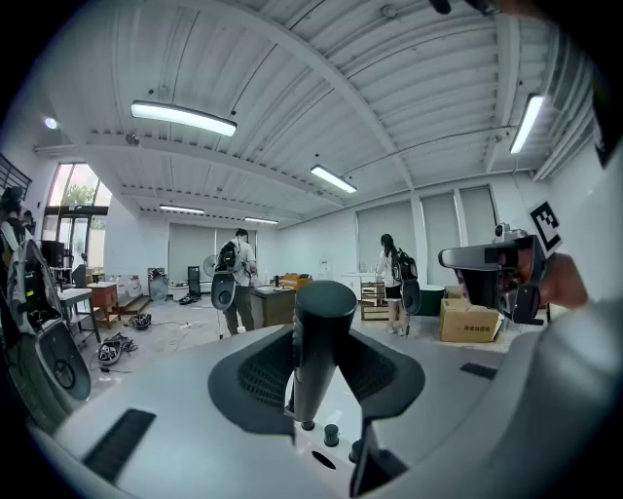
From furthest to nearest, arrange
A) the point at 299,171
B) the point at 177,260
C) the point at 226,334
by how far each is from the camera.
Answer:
the point at 177,260 → the point at 299,171 → the point at 226,334

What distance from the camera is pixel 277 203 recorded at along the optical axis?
172.52 inches

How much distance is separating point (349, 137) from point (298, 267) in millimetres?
4775

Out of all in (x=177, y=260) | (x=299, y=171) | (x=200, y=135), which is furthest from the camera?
(x=177, y=260)

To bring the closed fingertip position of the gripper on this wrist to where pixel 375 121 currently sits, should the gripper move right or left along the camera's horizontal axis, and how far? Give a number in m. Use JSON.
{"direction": "right", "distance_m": 0.732}

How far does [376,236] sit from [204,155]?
4175mm

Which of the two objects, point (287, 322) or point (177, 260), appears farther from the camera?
point (177, 260)

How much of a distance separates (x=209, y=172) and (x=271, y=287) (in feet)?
8.55

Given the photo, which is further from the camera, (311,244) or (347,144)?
(311,244)

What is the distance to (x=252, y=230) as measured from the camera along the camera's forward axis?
211.00 inches

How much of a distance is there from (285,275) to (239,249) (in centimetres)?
424.5

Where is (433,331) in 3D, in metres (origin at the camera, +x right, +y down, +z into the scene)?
(1.891, 1.265, 1.763)

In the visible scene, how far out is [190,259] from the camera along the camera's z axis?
13.886 feet

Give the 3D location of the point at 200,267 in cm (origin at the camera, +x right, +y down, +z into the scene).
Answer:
(-403.3, 57.2, 448.2)

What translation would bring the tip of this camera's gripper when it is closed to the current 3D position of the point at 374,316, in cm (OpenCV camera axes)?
(116.6, 119.7, 248.1)

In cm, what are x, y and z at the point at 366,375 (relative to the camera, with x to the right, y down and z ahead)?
(2.9, 6.8, 6.4)

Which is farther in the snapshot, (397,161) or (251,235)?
(251,235)

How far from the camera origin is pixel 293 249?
5.90m

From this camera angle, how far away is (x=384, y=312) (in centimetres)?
259.1

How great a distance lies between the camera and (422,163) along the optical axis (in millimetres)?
2216

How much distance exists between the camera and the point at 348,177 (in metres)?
3.00

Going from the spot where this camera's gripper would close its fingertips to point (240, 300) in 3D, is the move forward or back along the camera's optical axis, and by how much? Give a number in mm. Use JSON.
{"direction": "forward", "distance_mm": 1661}

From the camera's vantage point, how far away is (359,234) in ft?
13.88

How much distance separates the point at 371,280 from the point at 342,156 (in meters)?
2.73

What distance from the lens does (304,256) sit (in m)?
5.68

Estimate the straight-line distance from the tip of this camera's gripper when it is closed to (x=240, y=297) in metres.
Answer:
2.00

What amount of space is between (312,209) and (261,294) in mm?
3807
